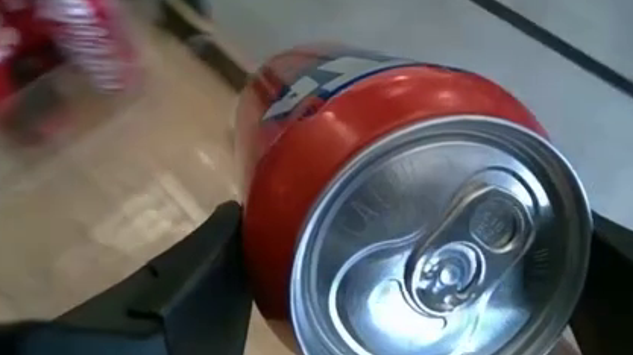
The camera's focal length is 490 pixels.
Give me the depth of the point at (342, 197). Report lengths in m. 0.080 metres
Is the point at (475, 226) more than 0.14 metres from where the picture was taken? no
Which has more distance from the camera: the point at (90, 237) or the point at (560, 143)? the point at (560, 143)
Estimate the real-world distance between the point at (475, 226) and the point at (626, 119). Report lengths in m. 1.698 metres
